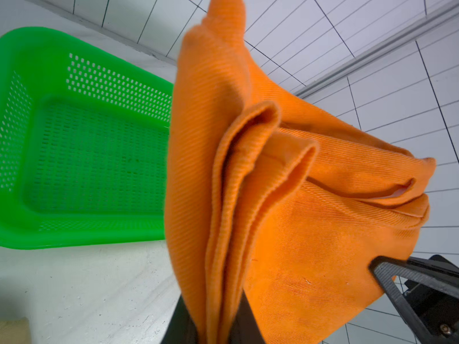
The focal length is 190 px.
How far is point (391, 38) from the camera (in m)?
0.560
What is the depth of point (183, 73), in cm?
6.8
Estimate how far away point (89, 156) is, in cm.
34.1
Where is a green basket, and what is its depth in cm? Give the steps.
Position in the image: (13, 178)
Edge pixels: (56, 247), (69, 34)
Span in the image = √((69 − 56)² + (247 − 34)²) = 213 px
Real span ≈ 27.0 cm
Distance from the camera = focal length × real span ÷ span in the image = 190 × 27.0 ÷ 213 = 24.1 cm
